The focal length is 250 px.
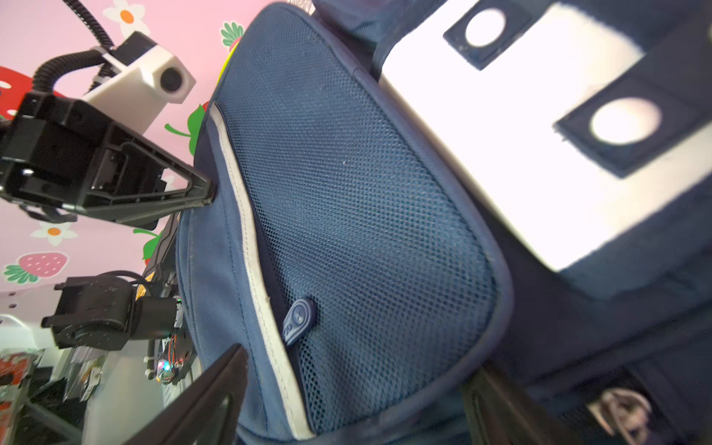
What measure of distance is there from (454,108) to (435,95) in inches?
0.47

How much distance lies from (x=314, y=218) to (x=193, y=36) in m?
0.629

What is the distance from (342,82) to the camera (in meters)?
0.124

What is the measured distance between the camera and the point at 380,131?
0.105 metres

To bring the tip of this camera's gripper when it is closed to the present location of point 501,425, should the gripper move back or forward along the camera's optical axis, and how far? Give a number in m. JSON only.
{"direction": "back", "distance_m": 0.026}

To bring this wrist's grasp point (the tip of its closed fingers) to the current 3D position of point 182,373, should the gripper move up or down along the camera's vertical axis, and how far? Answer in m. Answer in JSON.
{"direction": "down", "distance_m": 0.169}

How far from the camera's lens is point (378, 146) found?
10.4cm

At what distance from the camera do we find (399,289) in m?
0.088

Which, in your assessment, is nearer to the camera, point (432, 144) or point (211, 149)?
point (432, 144)

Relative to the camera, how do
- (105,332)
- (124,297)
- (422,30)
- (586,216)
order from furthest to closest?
(124,297) → (105,332) → (422,30) → (586,216)

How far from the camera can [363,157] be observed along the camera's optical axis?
106 millimetres

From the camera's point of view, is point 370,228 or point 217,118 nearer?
point 370,228

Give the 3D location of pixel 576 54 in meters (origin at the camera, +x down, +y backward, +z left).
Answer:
(-0.052, -0.085, -0.077)

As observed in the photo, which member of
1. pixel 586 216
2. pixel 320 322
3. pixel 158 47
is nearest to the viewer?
pixel 586 216

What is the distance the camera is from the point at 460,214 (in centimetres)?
8.1

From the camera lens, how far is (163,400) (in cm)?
39.8

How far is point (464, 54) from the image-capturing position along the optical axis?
0.110 metres

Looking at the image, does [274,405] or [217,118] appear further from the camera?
[217,118]

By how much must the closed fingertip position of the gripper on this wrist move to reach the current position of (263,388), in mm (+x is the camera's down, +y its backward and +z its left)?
(24, -22, 40)

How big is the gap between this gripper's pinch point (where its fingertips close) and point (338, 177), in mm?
69

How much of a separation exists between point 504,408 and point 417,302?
33mm

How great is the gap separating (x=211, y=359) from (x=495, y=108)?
0.639ft

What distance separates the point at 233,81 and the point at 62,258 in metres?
0.694

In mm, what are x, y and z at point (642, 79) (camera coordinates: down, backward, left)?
(-38, -73, -85)

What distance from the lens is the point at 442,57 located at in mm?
116

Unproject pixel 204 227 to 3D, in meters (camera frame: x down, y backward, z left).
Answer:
(0.008, -0.185, 0.109)

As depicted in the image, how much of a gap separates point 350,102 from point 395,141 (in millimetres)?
33
